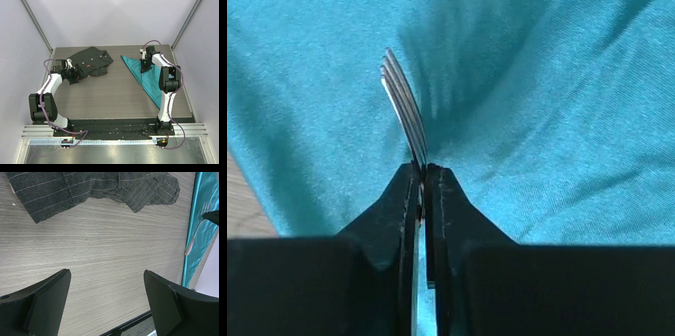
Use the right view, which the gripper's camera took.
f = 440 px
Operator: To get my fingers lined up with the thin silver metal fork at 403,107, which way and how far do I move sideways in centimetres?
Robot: 0.8 to the left
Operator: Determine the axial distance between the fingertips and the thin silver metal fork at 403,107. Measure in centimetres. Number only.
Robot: 1.3
